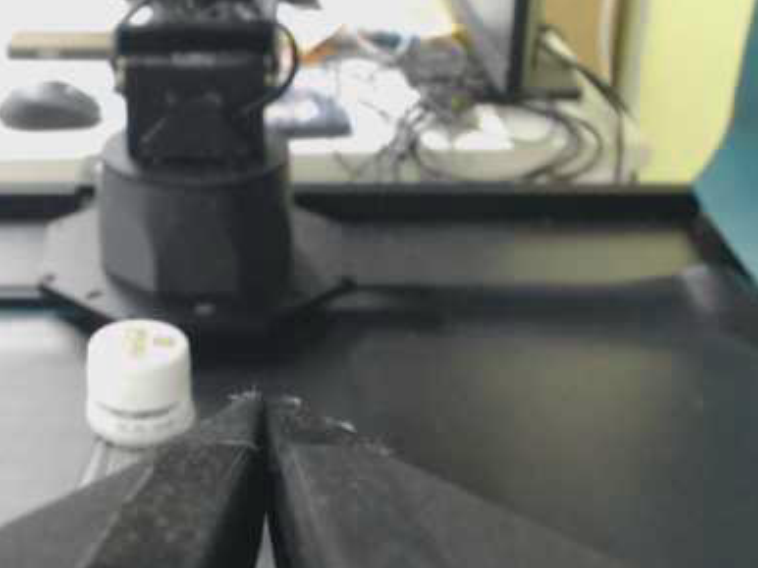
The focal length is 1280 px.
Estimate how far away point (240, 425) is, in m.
0.139
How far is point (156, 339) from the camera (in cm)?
37.3
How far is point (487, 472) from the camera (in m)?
0.599
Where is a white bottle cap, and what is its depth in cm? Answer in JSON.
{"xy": [138, 407], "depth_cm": 36.5}
